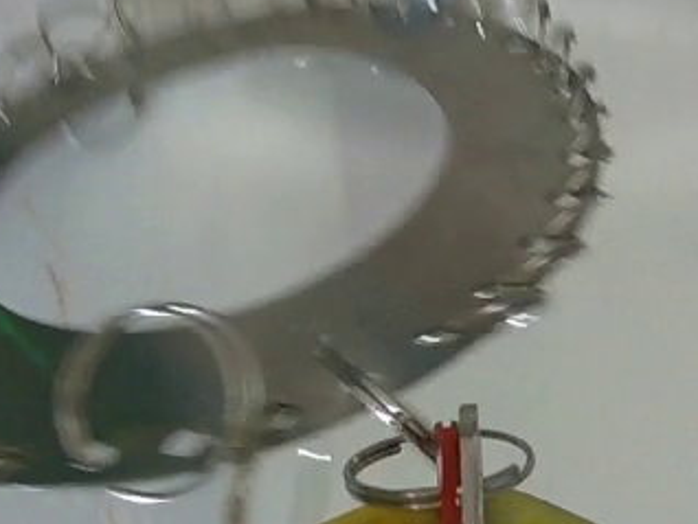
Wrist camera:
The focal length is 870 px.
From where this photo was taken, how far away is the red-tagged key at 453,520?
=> Approximately 7.6 centimeters.
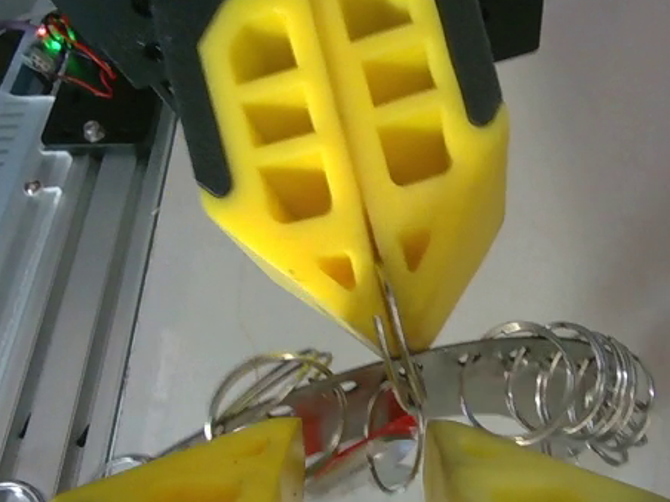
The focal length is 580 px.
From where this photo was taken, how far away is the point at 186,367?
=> Approximately 30.1 centimeters.
